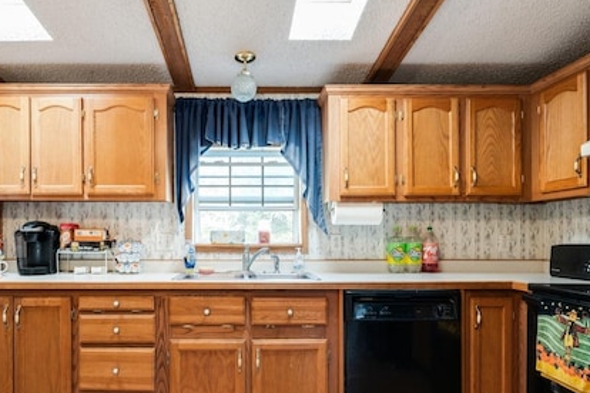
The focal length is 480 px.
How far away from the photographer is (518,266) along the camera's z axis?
344cm

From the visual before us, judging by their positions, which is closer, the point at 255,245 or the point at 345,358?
the point at 345,358

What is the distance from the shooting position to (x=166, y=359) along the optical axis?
101 inches

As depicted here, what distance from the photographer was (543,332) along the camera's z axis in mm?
2315

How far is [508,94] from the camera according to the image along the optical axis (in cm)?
317

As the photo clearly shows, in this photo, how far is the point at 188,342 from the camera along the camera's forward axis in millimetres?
2572

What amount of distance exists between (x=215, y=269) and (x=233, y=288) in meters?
0.67

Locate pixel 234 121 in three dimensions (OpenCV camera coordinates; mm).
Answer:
(-420, -506, 3276)

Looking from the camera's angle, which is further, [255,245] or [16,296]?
[255,245]

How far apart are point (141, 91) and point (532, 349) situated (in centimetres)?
264

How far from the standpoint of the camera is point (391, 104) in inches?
122

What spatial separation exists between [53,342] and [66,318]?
15 cm

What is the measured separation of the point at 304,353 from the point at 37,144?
207 centimetres

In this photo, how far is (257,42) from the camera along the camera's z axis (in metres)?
2.71

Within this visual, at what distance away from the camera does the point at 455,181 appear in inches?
122

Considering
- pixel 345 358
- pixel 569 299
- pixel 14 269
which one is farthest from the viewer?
pixel 14 269

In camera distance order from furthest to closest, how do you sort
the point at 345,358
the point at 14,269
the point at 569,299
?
the point at 14,269
the point at 345,358
the point at 569,299

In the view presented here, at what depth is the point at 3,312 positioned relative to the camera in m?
2.50

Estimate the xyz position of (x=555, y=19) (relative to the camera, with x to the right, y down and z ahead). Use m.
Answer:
(1.30, -0.89, 2.60)

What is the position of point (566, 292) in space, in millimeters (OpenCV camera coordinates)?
(1205, 436, 2221)

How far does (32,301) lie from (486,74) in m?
3.13

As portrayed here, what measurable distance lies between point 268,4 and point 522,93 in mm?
1771

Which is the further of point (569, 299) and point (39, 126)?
point (39, 126)
